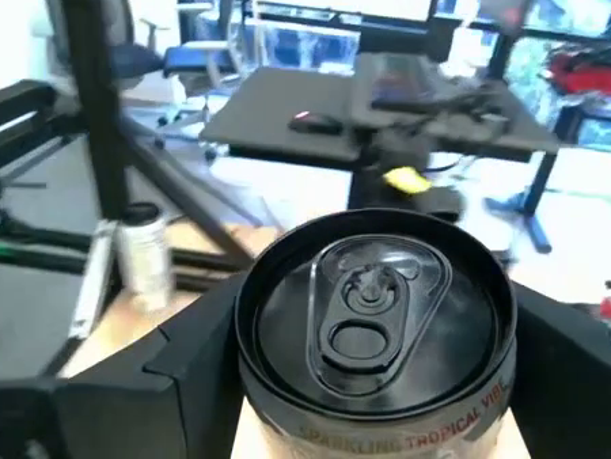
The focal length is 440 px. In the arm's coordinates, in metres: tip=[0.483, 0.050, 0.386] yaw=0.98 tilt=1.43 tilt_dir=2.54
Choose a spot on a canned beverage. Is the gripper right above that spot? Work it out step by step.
Canned beverage: pixel (372, 326)
Spot straight below the gripper: (379, 288)
Offset right in the picture ≈ -0.004 m
Offset up in the picture ≈ -0.022 m
Picture right, in the arm's axes = (cos(yaw), sin(yaw)) = (cos(0.98), sin(0.98)) = (0.557, 0.830)
Picture up, in the arm's axes = (-sin(yaw), cos(yaw)) = (-0.830, 0.557)
Move = offset right × picture right + offset up × picture up = -0.004 × (0.557, 0.830) + (-0.022) × (-0.830, 0.557) = (0.016, -0.016) m
New position = tip + move = (0.483, 0.050) + (0.016, -0.016) = (0.499, 0.034) m
Distance to move = √(0.016² + (-0.016)²) = 0.023 m
Lined up (within 0.02 m)? 0.023 ≥ 0.02, so no
